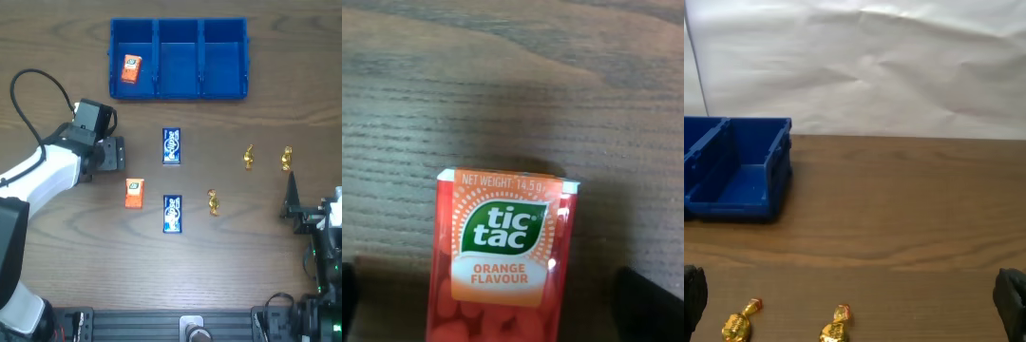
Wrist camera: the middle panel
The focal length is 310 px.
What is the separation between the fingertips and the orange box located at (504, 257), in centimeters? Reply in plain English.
The orange box located at (504, 257) sits 2.1 cm from the gripper's fingertips.
